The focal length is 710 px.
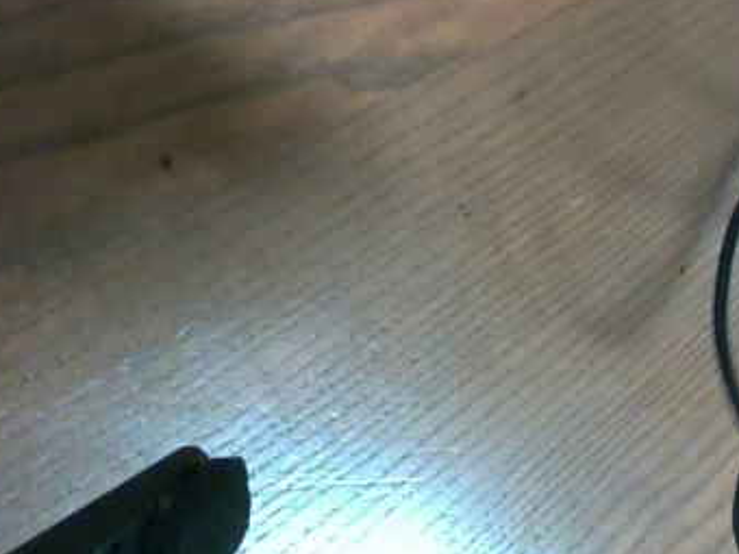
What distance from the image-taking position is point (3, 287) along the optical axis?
153 millimetres

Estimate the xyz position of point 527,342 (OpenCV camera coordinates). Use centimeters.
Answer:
(4.5, 1.9, 19.7)

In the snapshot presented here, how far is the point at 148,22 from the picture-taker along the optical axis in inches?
6.36

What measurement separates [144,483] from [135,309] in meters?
0.083

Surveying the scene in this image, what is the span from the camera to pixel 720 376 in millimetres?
225

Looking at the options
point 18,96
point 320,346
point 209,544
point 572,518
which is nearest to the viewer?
point 209,544

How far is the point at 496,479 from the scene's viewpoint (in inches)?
7.62

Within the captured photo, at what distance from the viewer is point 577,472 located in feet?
0.666

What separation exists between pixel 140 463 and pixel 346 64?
0.103m

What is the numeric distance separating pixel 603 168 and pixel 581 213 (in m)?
0.017

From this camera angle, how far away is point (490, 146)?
0.193 m

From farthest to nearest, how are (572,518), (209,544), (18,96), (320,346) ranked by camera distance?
(572,518), (320,346), (18,96), (209,544)

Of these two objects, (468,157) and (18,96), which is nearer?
(18,96)

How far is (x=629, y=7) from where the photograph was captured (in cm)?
21.1

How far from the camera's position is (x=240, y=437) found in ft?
0.554

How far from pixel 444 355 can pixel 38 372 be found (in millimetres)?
91

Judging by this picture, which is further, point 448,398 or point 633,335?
point 633,335

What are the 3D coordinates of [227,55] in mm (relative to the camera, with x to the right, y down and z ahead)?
(-32, -51, 167)

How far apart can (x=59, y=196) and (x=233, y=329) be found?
0.045m

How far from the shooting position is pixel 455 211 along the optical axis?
189 mm

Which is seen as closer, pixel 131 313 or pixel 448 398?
pixel 131 313

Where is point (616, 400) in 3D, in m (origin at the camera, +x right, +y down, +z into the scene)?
(0.075, 0.038, 0.209)

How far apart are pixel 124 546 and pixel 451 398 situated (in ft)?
0.394
